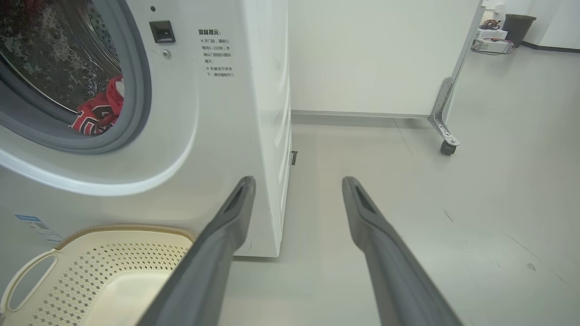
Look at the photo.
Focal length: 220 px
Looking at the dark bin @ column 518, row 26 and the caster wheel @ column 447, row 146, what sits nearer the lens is the caster wheel.
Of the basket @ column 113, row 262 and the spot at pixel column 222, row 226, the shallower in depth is the spot at pixel column 222, row 226.
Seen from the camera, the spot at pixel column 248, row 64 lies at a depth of 21.8 cm.
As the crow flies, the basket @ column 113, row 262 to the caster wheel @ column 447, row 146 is 99.3 cm.
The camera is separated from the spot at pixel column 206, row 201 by 35.5 cm.
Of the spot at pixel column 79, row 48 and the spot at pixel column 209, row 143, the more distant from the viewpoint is the spot at pixel column 79, row 48.
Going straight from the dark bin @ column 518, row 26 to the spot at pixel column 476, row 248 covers 258.5 cm.
